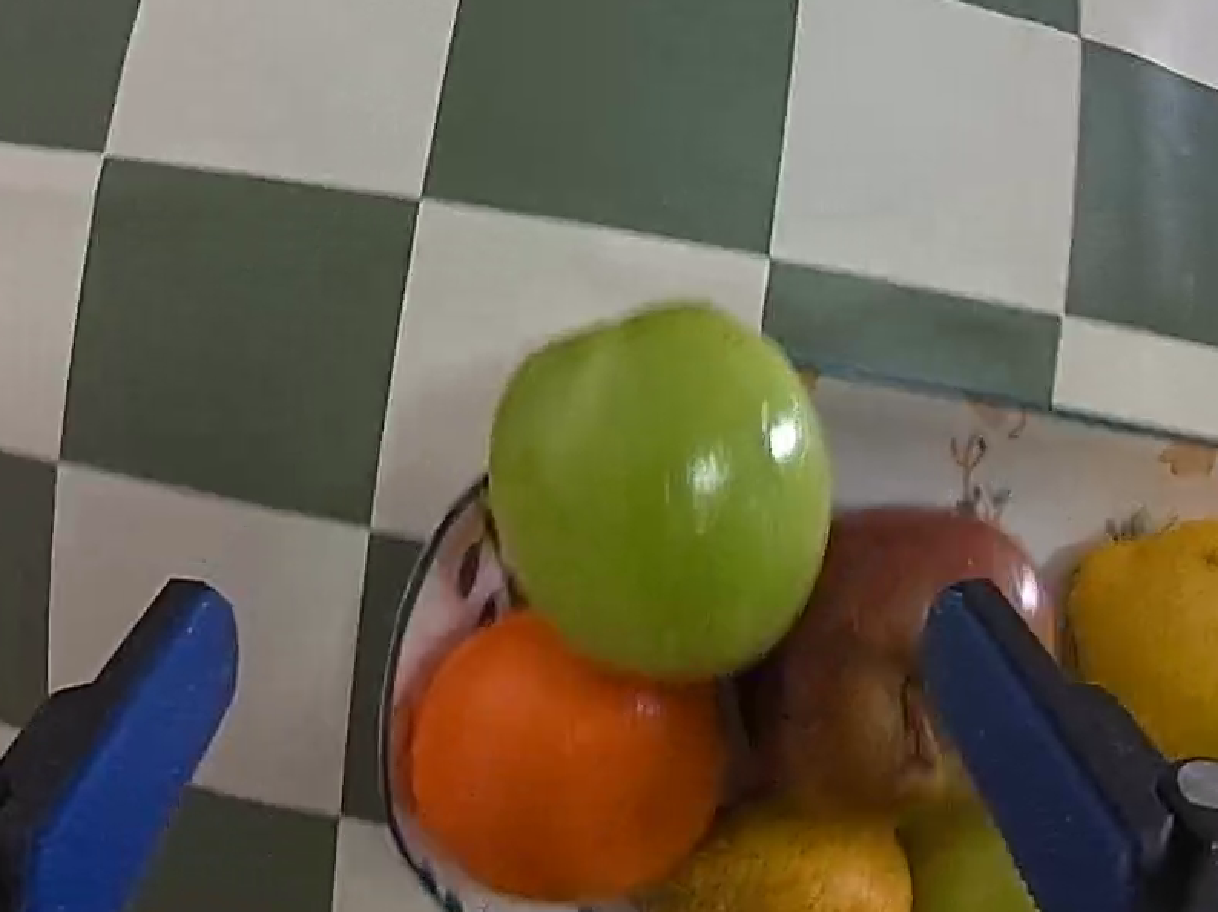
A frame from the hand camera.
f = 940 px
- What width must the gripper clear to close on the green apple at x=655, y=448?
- approx. 5.3 cm
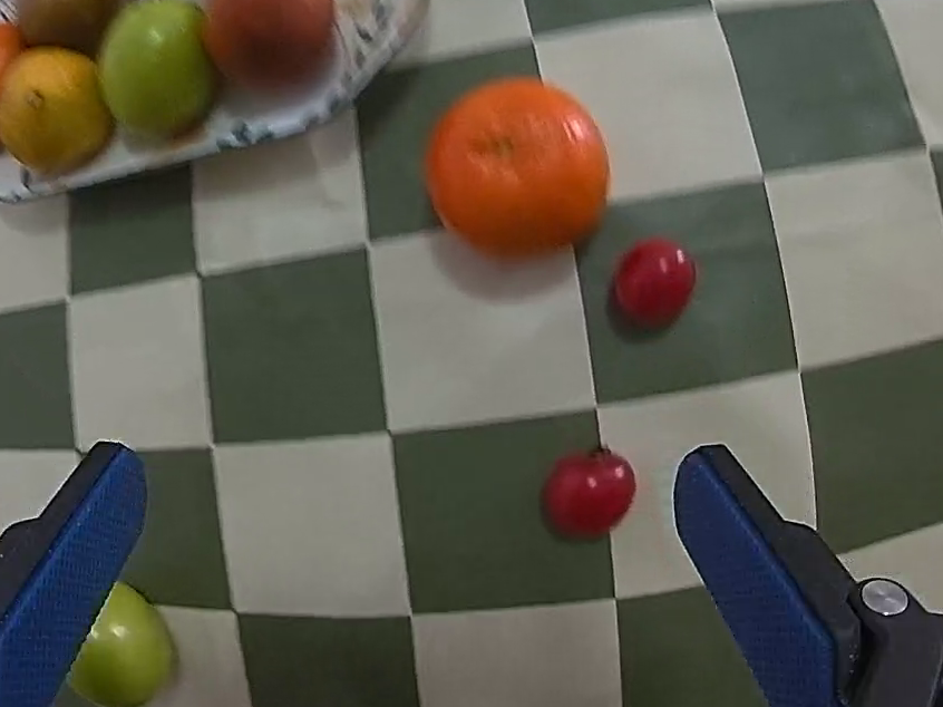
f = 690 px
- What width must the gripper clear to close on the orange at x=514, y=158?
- approx. 6.2 cm
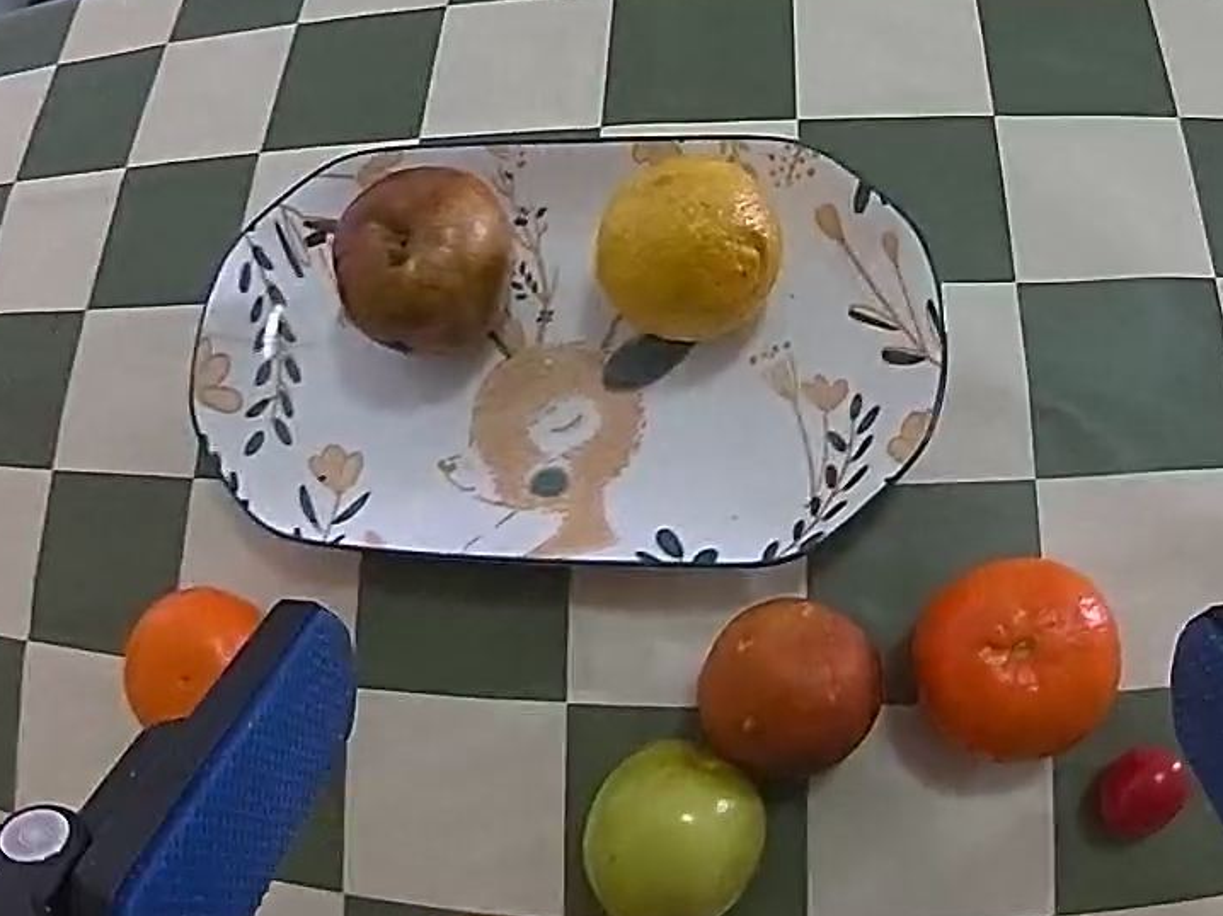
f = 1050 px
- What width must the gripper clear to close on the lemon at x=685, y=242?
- approx. 5.9 cm
